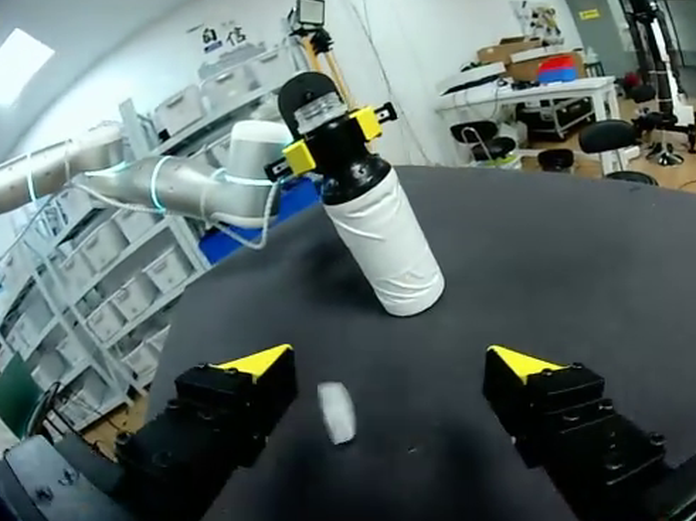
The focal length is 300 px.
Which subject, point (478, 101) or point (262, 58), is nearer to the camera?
point (262, 58)

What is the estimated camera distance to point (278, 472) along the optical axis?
0.578ft

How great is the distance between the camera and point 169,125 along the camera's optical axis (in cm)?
145.6

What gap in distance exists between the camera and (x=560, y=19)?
257.6cm

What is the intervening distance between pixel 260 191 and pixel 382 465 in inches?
15.81

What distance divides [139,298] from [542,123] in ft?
12.649

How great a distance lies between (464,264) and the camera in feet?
0.951

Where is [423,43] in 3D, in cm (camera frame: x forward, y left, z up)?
(224.4, -64.1, 208.5)

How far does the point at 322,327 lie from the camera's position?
1.018ft

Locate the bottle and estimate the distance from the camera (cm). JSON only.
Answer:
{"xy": [394, 247], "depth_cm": 22.7}

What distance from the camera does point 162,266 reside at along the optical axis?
1.786 metres

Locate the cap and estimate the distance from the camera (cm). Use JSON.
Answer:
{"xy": [336, 412], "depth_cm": 19.0}

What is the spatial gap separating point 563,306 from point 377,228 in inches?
6.18

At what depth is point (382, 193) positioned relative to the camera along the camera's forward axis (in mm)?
212

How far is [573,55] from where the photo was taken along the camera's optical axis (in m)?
1.890

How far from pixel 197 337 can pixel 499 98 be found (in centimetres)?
208.4

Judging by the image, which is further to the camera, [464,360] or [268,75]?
[268,75]

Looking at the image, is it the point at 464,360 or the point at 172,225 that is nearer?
the point at 464,360

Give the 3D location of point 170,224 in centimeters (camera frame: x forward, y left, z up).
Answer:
(174.6, 120.1, 22.4)
